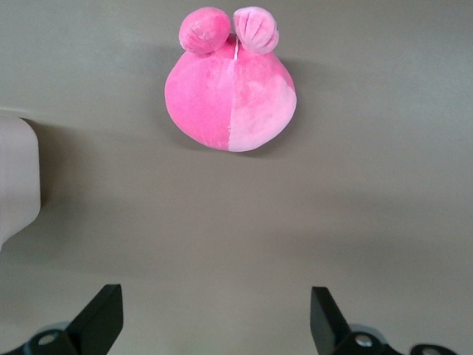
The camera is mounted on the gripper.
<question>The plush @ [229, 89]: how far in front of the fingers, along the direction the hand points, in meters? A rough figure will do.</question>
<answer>roughly 0.24 meters</answer>
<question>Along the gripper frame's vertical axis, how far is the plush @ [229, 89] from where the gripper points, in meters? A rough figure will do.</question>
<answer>0.14 meters up</answer>
